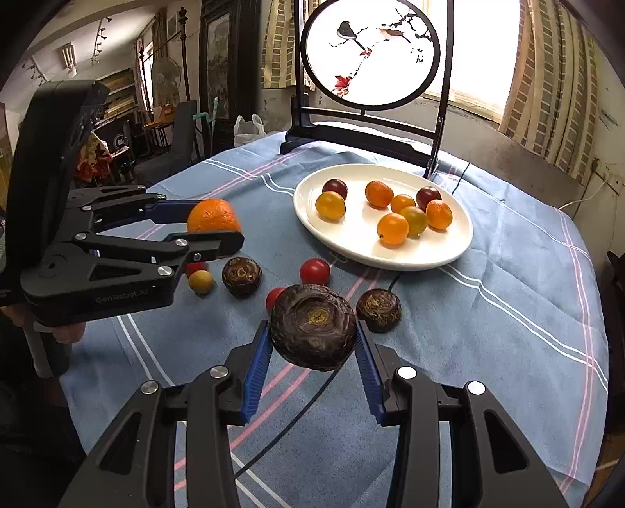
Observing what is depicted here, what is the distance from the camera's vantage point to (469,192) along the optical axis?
0.419m

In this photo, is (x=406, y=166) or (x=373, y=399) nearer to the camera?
(x=373, y=399)

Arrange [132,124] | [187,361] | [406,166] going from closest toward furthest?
[187,361]
[406,166]
[132,124]

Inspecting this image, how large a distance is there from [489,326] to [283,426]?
22.9 centimetres

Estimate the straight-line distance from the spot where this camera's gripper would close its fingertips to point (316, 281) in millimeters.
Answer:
113

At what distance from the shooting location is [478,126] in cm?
74.1

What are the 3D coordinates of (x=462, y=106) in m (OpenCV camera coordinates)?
(0.653, -0.706, 0.733)

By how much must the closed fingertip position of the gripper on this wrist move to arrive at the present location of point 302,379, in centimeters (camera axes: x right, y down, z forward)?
(-1.1, 5.7, 5.4)

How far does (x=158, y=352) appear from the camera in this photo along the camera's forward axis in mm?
187

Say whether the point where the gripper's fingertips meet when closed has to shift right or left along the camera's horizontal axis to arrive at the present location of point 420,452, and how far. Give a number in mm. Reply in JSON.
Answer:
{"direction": "right", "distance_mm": 25}

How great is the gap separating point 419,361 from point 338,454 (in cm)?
10.0

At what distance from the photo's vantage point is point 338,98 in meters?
0.435

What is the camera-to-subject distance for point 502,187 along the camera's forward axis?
0.453 m

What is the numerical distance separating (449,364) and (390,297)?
0.087 m

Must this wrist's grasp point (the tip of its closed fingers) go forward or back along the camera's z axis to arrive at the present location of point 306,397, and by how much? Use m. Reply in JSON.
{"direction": "forward", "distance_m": 0.042}

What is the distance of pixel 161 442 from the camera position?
1.82 inches

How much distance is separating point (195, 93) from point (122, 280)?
224.3cm

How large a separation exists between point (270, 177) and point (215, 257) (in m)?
0.314

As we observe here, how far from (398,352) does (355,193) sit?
26.5 cm

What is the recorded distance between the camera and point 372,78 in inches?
14.61

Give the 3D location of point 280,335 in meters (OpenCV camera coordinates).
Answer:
(-0.016, 0.032, 0.109)

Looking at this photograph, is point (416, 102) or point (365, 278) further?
point (416, 102)

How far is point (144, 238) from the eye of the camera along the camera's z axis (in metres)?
0.312

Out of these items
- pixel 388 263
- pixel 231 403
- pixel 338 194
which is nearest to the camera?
pixel 231 403

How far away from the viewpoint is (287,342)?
10.6cm

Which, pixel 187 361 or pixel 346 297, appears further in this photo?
pixel 346 297

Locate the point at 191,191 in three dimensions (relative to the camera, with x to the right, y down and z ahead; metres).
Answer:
(-0.237, -0.144, 0.408)
